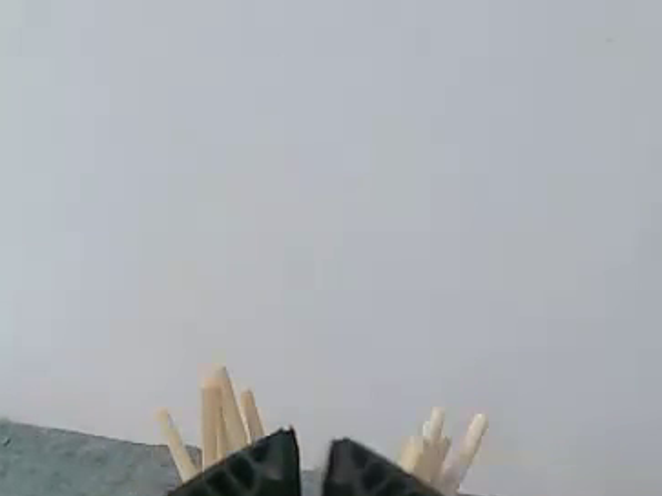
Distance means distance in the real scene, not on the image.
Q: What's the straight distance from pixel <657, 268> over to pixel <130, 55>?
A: 32.9 centimetres
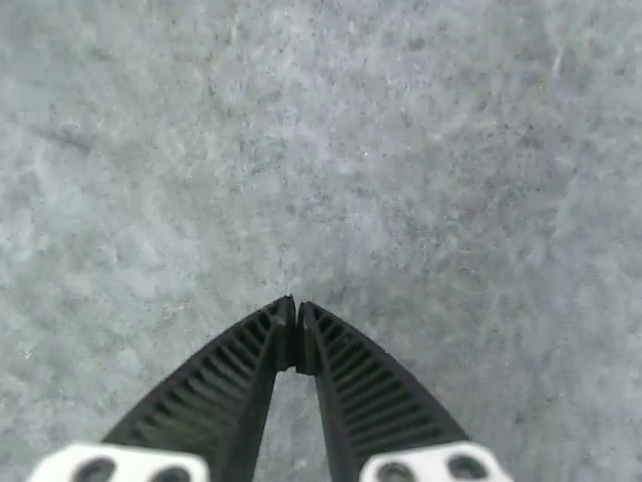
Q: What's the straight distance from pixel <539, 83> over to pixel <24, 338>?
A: 18.3 centimetres
